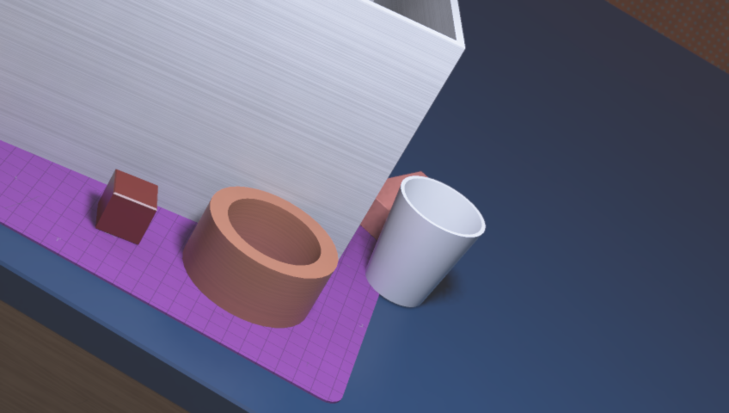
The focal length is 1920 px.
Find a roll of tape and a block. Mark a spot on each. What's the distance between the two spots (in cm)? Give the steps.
Roll of tape: pixel (252, 272), depth ≈ 136.2 cm
Block: pixel (126, 206), depth ≈ 137.5 cm
Gap in the image plane ≈ 10.2 cm
Depth gap = 137.5 − 136.2 = 1.3 cm
Distance = √(gap in the image plane² + depth gap²) = √(10.2² + 1.3²) = 10.3 cm
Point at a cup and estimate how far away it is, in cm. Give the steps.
Position in the image: (420, 243)
Edges: (395, 302), (451, 188)
Apparent size = √((451 − 395)² + (302 − 188)²) = 127 px
Physical size ≈ 10.2 cm
Depth = focal length × physical size ÷ apparent size = 1920 × 10.2 ÷ 127 = 154.2 cm
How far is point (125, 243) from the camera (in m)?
1.388
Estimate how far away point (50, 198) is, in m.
1.388
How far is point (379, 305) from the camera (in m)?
1.495
